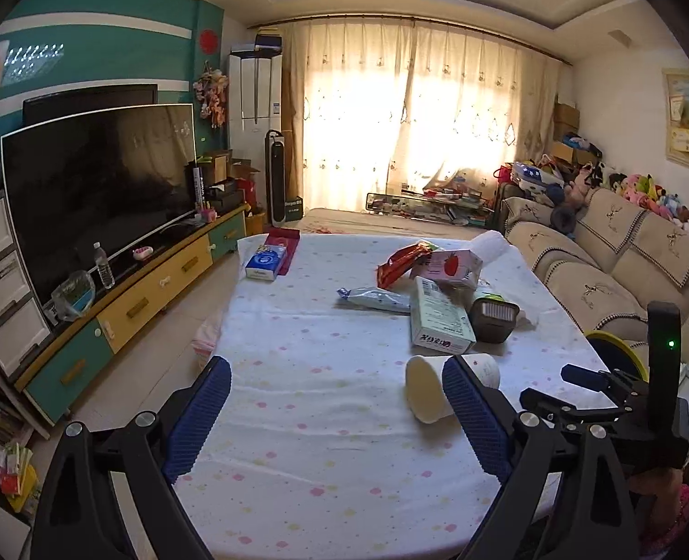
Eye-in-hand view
From the viewpoint of this photo, pixel x=198, y=165 is 182 cm away.
Between pixel x=241, y=503 and pixel x=468, y=422, the distance is 21 cm.
Seen from the camera, pixel x=468, y=422 lies at a depth of 8 cm.
